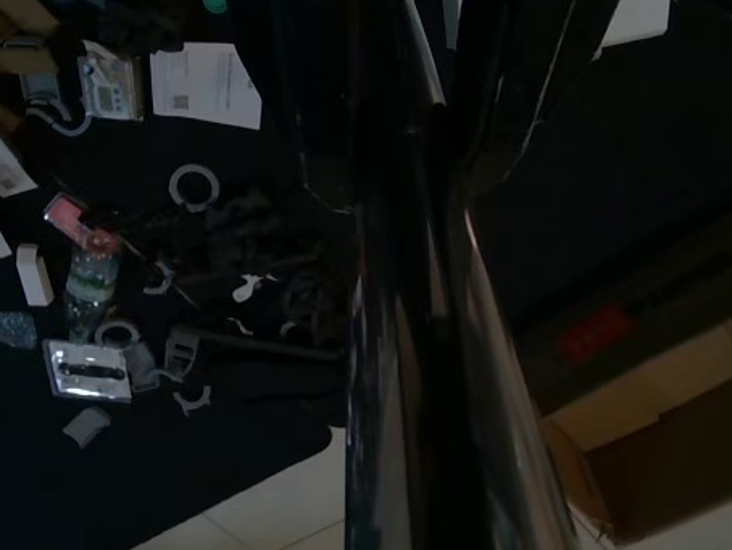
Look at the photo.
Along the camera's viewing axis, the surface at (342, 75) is 0.075 metres out.
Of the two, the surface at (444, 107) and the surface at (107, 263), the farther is the surface at (107, 263).
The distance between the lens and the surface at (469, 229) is 0.071 metres.
